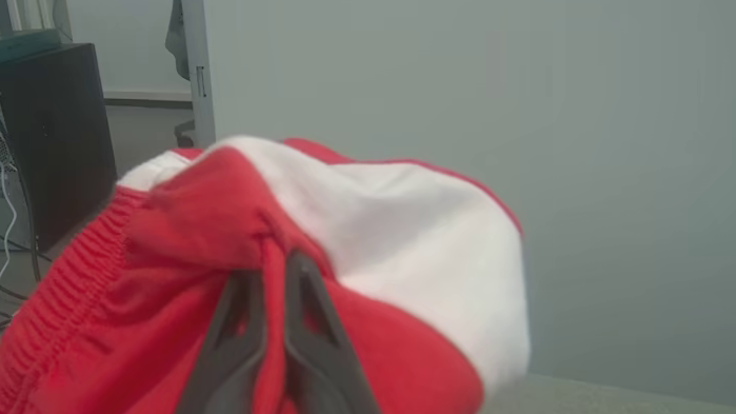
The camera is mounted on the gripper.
The depth at the spot at (484, 133) is 55.1 centimetres.
The estimated depth of the spot at (639, 358) from the camera is 60.9 centimetres.
The spot at (724, 333) appears at a camera distance of 57.7 centimetres.
The distance of the spot at (636, 105) from the spot at (305, 30) is about 32.3 centimetres.
The camera is separated from the spot at (590, 198) by 55.4 centimetres.
The camera is separated from the spot at (305, 30) by 54.9 centimetres.
The distance between the lens and the spot at (352, 87) is 56.1 centimetres.
